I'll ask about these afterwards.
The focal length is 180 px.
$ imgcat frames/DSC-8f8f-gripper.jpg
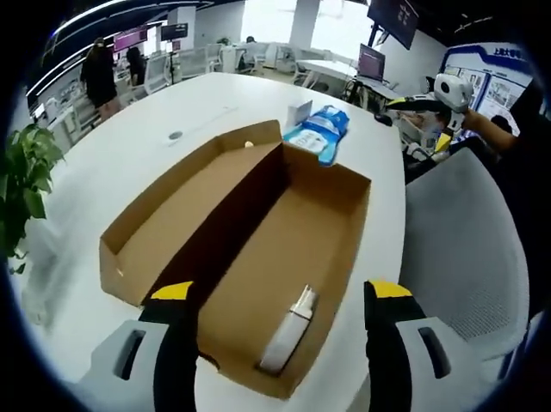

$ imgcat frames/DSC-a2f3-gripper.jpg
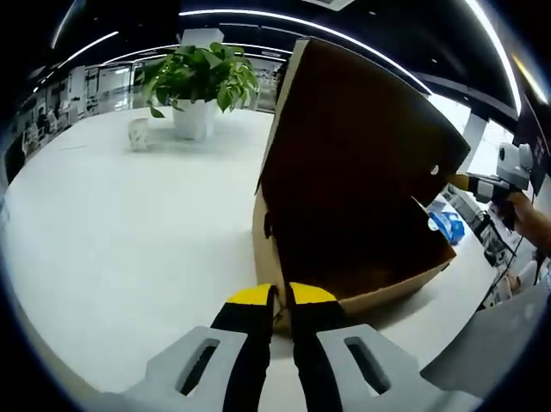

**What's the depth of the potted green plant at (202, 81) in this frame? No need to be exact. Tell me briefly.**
Around 34 centimeters.

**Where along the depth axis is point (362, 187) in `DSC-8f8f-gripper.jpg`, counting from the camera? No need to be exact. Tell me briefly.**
About 26 centimeters.

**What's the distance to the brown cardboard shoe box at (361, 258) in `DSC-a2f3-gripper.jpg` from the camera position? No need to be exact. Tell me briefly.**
25 centimeters from the camera.

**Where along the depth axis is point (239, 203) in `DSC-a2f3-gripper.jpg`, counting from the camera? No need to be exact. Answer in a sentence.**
The camera is 31 centimeters from point (239, 203) in `DSC-a2f3-gripper.jpg`.

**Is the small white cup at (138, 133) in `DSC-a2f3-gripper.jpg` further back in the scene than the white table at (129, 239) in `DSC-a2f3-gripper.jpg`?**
Yep

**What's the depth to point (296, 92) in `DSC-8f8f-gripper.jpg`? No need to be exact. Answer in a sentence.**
It's about 72 centimeters away.

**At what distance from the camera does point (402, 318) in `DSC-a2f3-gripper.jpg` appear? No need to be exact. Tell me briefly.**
18 centimeters or so.

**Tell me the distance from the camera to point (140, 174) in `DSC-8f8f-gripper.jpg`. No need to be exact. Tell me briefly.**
Approximately 31 centimeters.

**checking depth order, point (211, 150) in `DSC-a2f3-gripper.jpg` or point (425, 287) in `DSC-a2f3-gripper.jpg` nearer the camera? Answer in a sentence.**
That's point (425, 287) in `DSC-a2f3-gripper.jpg`.

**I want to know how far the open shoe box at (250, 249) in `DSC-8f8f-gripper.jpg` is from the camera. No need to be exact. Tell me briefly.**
25 centimeters from the camera.

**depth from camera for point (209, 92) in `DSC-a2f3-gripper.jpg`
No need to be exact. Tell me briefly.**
38 centimeters.

